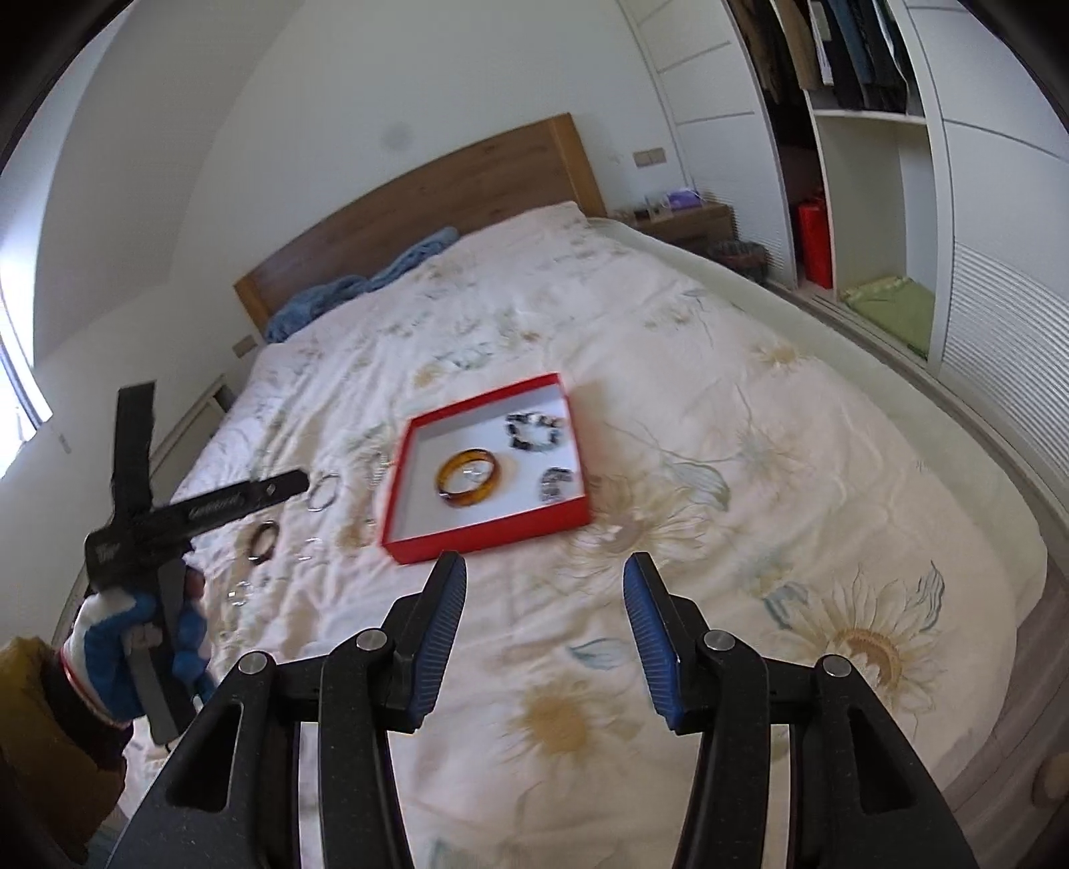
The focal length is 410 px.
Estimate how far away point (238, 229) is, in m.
1.434
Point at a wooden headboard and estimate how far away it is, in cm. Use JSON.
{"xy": [488, 182], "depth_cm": 155.4}
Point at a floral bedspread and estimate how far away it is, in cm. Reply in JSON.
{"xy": [777, 502], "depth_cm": 28.5}
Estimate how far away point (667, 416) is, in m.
0.404
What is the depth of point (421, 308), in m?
1.113
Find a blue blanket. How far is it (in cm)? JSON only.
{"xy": [309, 303], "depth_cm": 142.7}
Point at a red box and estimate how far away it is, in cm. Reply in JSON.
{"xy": [540, 520], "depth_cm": 35.4}
